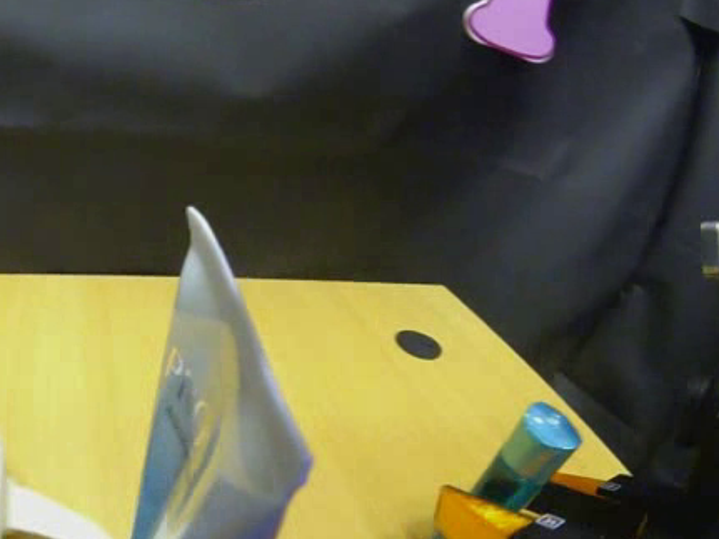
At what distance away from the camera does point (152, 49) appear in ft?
1.33

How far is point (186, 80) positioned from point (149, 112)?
0.05 metres

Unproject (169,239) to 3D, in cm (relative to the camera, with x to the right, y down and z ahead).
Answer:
(-18.7, -3.6, 50.1)

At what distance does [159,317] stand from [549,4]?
0.61 m

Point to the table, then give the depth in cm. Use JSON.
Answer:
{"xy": [60, 339], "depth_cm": 38.0}

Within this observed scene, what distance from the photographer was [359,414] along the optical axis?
418 mm

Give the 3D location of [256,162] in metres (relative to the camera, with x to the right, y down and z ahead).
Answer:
(-0.096, -0.119, 0.502)

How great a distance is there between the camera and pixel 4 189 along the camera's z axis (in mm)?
395

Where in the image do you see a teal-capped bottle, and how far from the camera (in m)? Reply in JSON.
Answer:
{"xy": [519, 464], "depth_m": 0.253}

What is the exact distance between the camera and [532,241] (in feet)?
2.44

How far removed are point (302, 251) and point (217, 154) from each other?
0.518 ft

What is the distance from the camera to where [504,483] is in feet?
0.85

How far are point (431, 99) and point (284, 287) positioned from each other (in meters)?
0.29

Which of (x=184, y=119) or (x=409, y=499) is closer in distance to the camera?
(x=409, y=499)

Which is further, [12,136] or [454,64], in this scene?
[454,64]

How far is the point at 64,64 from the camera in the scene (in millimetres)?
373

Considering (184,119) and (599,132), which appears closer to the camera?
(184,119)

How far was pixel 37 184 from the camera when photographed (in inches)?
16.13

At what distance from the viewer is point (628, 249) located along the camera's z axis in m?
0.89
